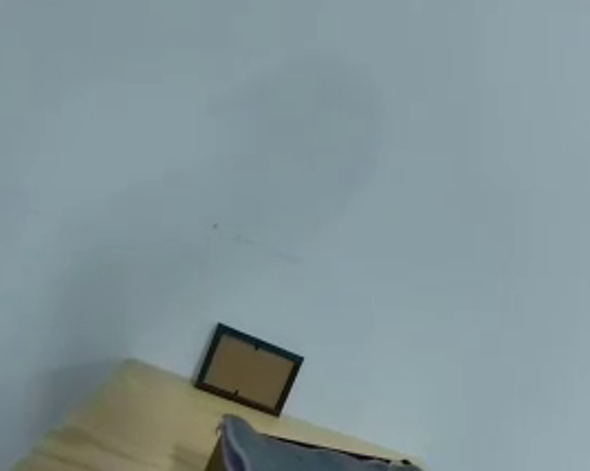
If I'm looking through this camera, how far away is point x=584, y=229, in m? 0.616 m.
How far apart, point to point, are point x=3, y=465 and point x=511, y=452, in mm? 1119 mm.
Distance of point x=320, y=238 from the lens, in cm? 53.7 cm.
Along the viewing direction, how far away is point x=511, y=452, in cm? 56.3 cm.
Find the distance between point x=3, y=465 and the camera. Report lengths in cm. 42.1 cm.
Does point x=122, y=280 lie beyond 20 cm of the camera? Yes.
